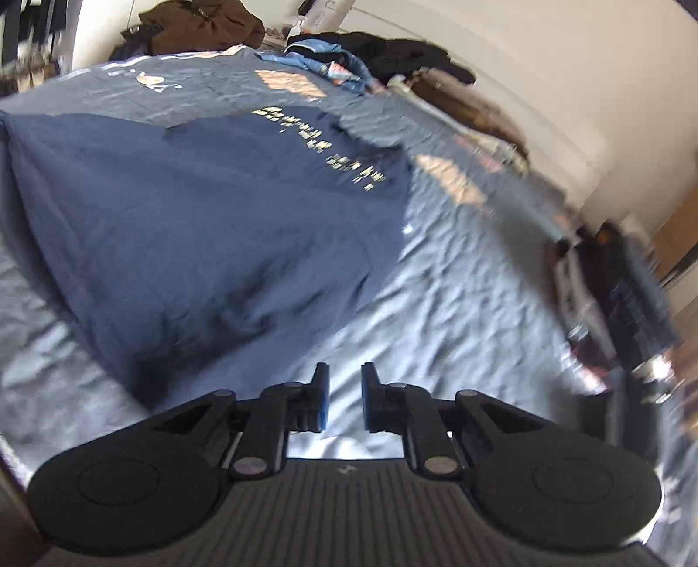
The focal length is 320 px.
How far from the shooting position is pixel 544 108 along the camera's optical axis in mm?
1282

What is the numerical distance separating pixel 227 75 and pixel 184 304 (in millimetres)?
718

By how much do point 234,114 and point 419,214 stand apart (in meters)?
0.401

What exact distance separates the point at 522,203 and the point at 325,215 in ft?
2.912

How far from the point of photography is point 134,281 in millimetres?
237

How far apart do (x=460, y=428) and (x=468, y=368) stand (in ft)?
1.071

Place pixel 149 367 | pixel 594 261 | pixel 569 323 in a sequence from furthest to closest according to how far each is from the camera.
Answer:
pixel 594 261 → pixel 569 323 → pixel 149 367

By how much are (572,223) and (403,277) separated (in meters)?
1.335

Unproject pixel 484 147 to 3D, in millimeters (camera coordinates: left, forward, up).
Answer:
(-598, 1206, 632)

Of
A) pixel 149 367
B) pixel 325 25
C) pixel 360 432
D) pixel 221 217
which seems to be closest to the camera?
pixel 149 367

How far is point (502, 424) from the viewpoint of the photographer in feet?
0.237

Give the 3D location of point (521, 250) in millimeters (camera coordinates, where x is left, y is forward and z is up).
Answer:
(-416, 684, 104)

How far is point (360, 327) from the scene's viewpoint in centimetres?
34.8

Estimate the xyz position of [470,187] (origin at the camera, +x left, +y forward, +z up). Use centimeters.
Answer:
(-34.3, 80.7, 29.0)

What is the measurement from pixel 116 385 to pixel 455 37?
1945mm

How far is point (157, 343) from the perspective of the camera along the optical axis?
22.5 centimetres

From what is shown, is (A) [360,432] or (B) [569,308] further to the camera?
(B) [569,308]

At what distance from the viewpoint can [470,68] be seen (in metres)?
1.324

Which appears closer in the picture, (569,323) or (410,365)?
(410,365)

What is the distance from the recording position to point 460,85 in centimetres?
113.8

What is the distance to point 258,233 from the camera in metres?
0.333

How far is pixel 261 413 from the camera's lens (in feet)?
0.250

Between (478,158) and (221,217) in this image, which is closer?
(221,217)
